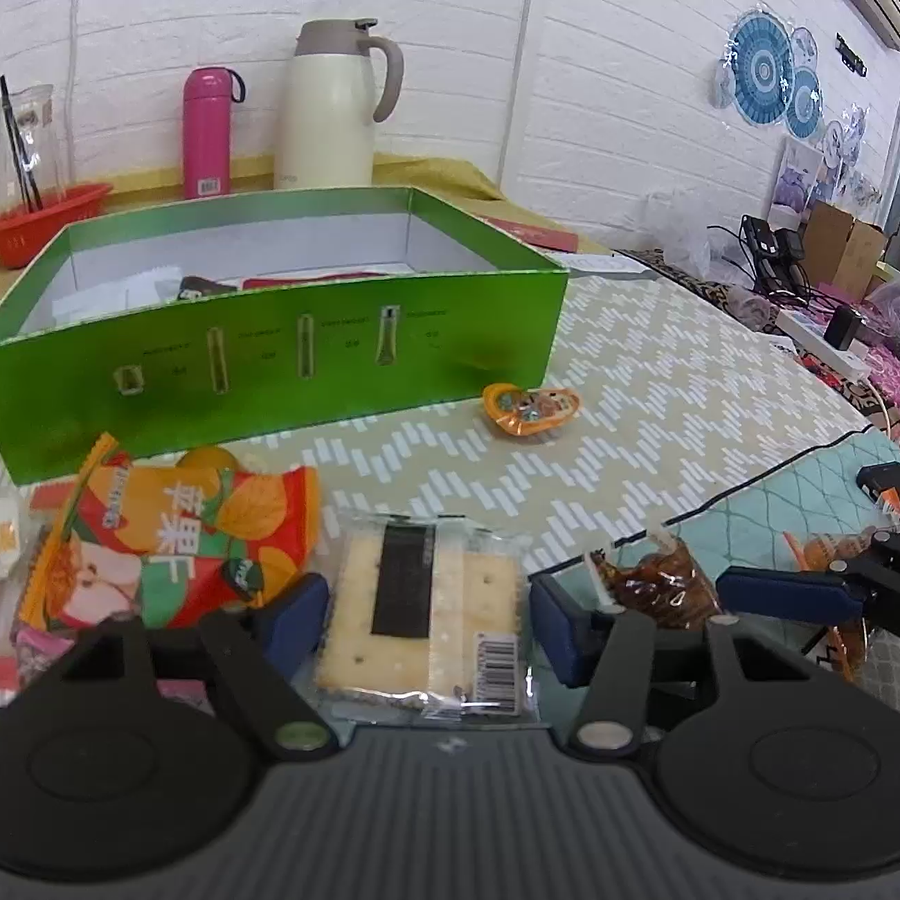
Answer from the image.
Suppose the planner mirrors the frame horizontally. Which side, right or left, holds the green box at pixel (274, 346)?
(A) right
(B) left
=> A
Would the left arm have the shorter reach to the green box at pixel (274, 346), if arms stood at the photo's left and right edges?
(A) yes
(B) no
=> A
